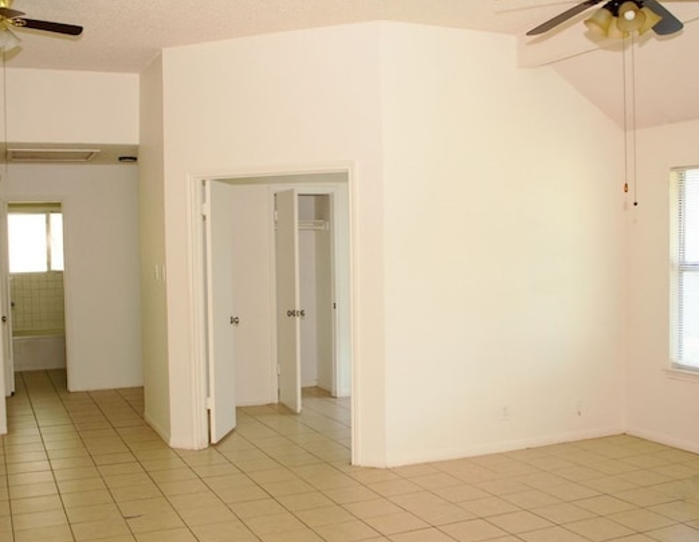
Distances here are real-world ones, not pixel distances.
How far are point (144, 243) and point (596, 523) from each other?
4294 mm

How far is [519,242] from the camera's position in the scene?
588cm

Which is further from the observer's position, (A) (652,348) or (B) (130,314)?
(B) (130,314)

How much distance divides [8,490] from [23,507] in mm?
414

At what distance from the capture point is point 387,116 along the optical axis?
17.7 feet

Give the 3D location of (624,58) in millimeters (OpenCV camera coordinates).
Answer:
(1898, -1468, 5493)

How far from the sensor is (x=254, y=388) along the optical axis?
7.55 meters

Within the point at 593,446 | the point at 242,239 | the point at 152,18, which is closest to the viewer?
the point at 152,18

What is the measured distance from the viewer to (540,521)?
4.42 metres

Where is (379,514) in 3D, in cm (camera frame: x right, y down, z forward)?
(17, 142, 452)

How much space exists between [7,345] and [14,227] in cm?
324

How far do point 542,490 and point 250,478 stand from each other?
1916 millimetres

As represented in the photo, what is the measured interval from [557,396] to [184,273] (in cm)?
302

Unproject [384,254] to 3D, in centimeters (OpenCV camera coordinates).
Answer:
(24, -11, 539)

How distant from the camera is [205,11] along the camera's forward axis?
16.3 feet

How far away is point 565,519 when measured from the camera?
14.6ft

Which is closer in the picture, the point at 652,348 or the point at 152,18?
the point at 152,18

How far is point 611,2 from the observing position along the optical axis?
11.9 feet

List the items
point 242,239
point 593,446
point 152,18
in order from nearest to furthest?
1. point 152,18
2. point 593,446
3. point 242,239

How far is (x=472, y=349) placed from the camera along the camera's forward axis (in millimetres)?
5715

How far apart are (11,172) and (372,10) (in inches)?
198

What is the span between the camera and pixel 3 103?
21.0ft
